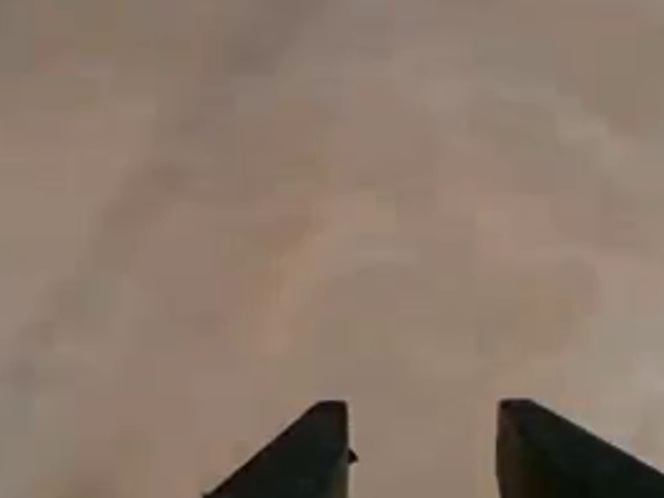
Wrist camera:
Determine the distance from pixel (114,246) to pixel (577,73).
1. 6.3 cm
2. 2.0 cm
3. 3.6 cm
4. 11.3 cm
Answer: 4
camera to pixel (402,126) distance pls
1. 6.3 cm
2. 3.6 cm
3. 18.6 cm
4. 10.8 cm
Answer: 3
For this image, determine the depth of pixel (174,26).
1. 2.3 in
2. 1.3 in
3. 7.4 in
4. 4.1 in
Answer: 3
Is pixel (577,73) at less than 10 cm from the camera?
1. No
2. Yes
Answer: 1
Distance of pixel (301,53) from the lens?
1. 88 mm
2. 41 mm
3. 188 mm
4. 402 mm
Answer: 3
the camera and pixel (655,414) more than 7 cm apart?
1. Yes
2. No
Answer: 1
